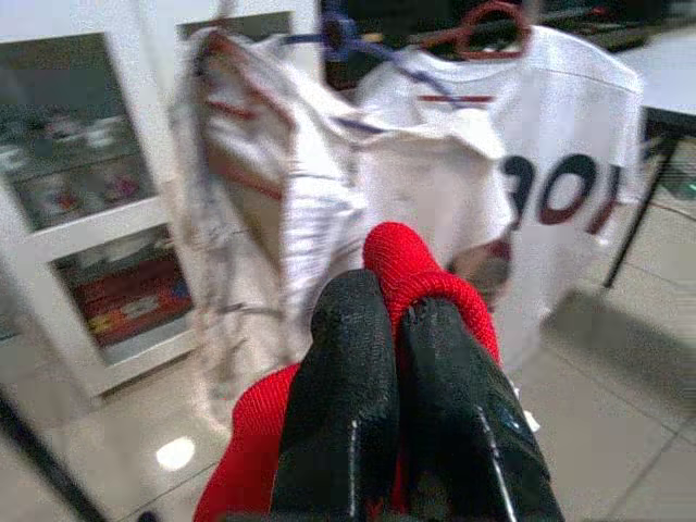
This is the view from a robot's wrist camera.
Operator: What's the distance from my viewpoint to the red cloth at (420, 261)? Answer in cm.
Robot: 9 cm
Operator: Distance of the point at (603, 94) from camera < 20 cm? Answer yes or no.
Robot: no
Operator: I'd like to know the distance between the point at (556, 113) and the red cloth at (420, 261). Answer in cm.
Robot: 52 cm
